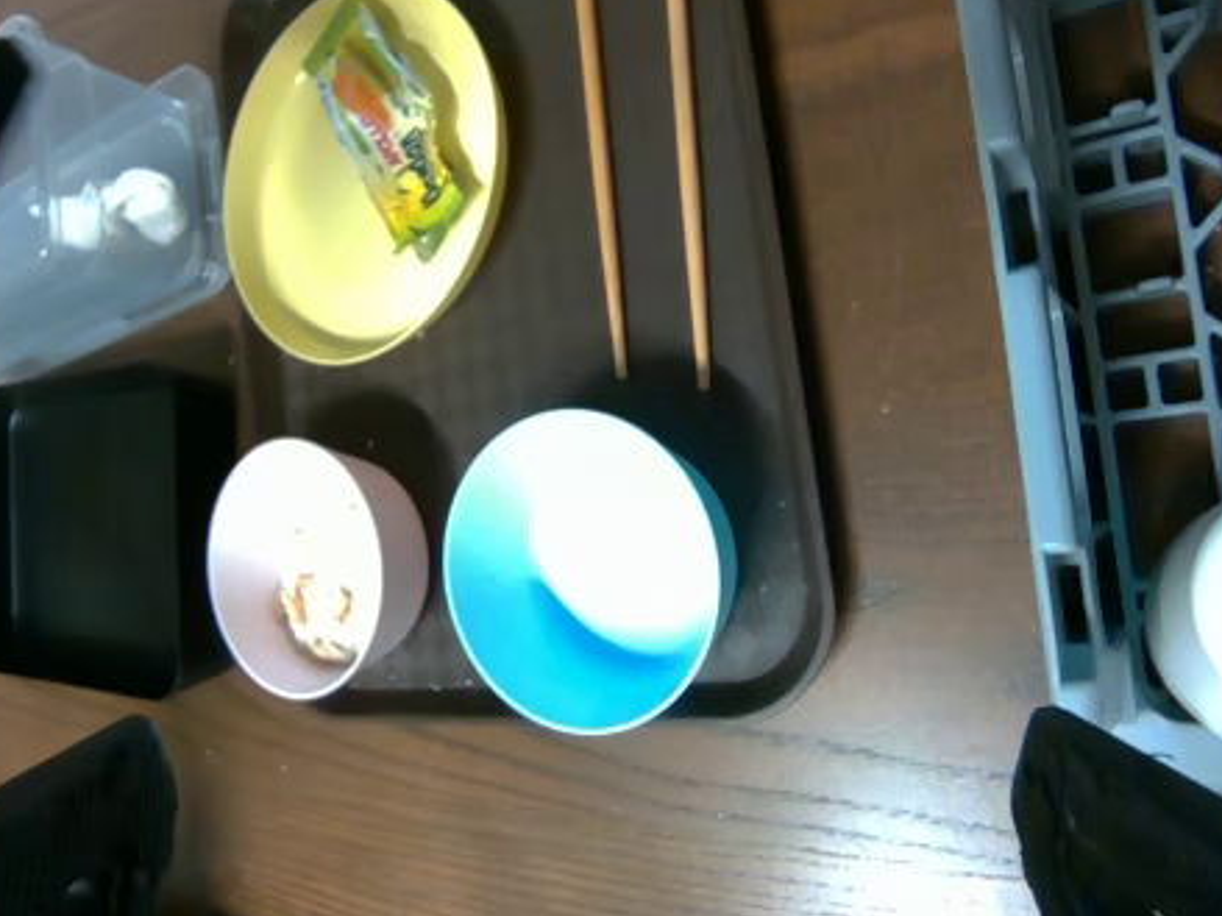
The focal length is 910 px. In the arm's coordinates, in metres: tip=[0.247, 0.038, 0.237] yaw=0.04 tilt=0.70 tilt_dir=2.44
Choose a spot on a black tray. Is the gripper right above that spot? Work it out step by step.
Black tray: at (407, 410)
Where the gripper would land: (971, 578)
Gap right in the picture ≈ -0.254 m
Gap up in the picture ≈ 0.066 m
Picture right, in the arm's axes = (cos(yaw), sin(yaw)) = (cos(0.04), sin(0.04)) = (0.999, 0.040)
Picture up, in the arm's axes = (-sin(yaw), cos(yaw)) = (-0.040, 0.999)
Move = gap right × picture right + gap up × picture up = -0.254 × (0.999, 0.040) + 0.066 × (-0.040, 0.999) = (-0.256, 0.056) m
New position = tip + move = (0.247, 0.038) + (-0.256, 0.056) = (-0.009, 0.094) m
Length of the move = √((-0.256)² + 0.056²) = 0.262 m
Lined up (within 0.02 m)? 0.262 ≥ 0.02, so no
